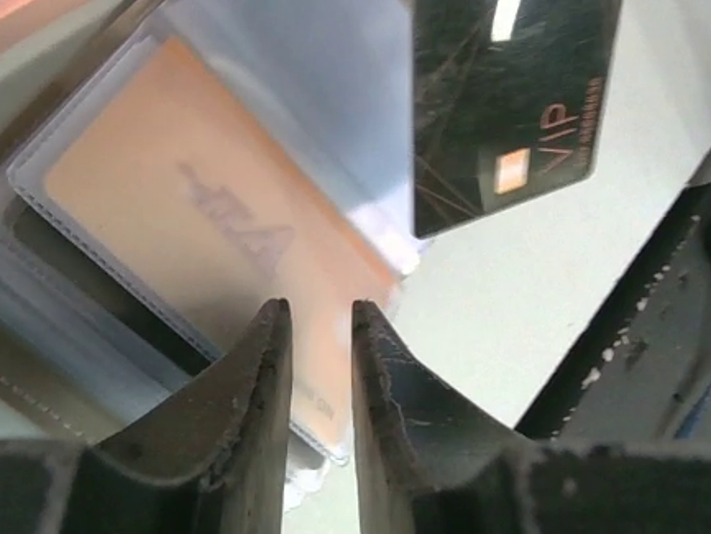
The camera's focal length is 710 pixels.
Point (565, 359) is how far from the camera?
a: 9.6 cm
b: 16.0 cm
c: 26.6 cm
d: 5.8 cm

c

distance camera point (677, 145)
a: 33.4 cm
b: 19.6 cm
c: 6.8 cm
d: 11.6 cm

a

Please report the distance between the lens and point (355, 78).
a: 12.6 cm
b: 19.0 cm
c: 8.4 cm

b

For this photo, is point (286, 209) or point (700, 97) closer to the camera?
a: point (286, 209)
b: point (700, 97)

a

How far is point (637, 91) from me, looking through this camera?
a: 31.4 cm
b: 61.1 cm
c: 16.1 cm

a

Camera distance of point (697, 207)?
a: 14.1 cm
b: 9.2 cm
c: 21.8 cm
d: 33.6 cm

d

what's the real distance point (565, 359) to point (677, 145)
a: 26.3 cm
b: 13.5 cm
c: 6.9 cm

b

